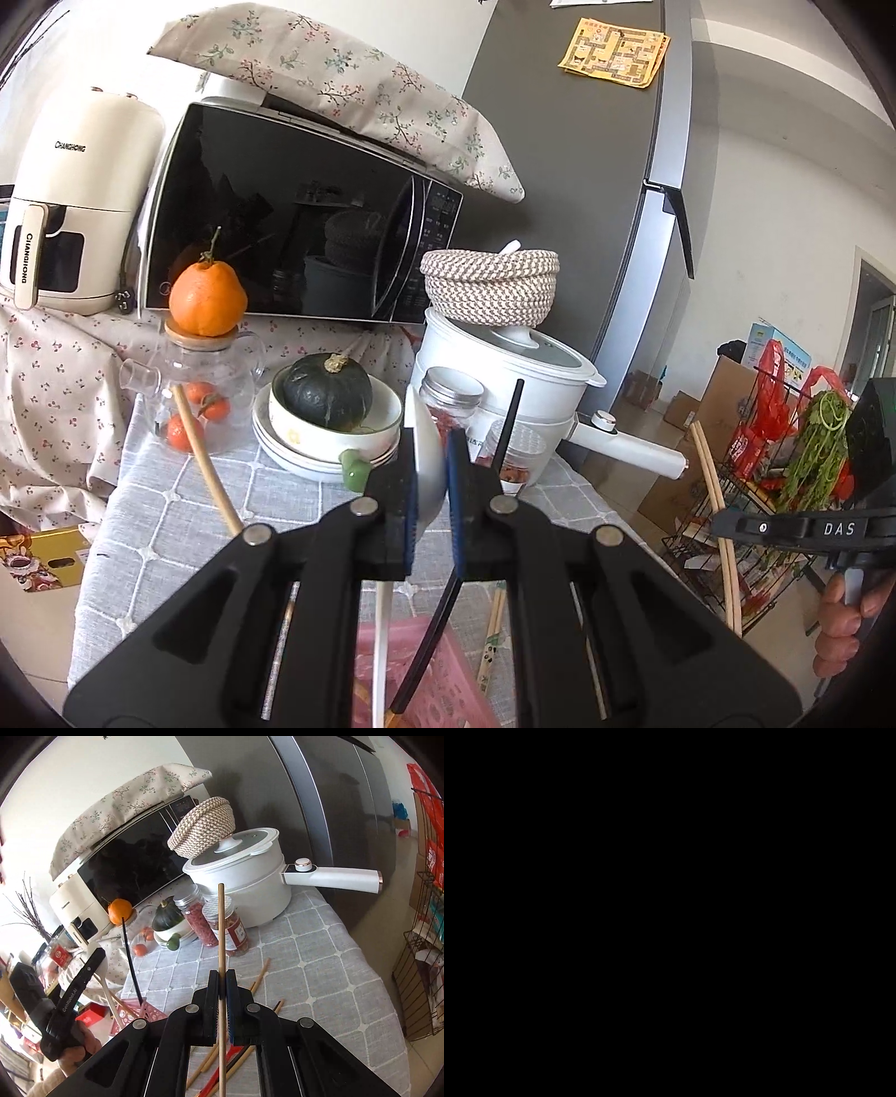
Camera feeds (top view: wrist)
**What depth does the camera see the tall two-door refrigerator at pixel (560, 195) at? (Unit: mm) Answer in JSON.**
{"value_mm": 599}

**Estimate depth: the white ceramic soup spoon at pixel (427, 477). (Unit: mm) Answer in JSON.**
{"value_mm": 105}

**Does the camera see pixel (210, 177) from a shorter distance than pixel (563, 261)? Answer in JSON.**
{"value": true}

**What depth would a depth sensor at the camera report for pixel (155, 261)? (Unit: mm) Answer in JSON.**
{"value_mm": 279}

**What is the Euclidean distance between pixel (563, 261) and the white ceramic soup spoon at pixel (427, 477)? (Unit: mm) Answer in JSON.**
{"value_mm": 596}

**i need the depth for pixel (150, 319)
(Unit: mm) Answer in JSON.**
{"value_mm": 332}

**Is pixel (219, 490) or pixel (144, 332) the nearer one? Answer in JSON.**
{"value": "pixel (219, 490)"}

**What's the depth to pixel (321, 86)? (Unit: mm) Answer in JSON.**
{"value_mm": 299}

